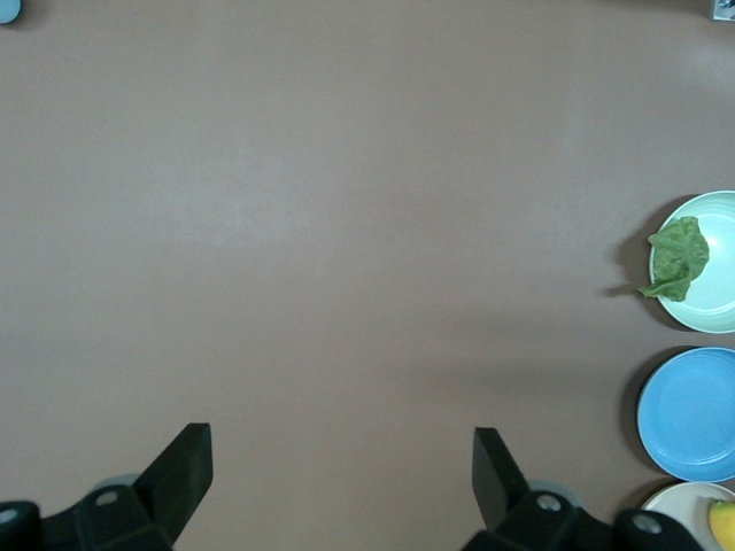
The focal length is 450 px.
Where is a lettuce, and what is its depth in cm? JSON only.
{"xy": [680, 258], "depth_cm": 60.5}
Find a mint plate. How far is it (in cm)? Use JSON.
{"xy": [718, 299], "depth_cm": 63.1}
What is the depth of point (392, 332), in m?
0.639
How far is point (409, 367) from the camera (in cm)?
64.3
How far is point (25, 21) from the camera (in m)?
0.608
